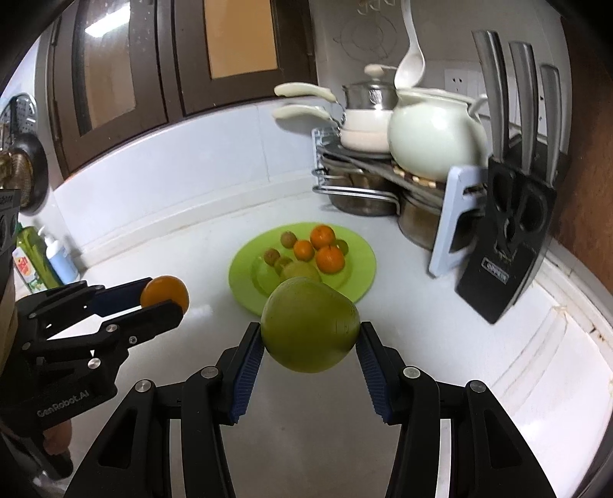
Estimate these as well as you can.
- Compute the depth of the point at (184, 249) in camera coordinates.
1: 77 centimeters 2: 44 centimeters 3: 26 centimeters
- 2: 44 centimeters
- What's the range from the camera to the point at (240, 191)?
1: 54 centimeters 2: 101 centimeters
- 1: 54 centimeters
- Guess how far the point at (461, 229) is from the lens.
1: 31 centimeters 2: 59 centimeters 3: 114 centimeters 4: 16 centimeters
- 1: 31 centimeters
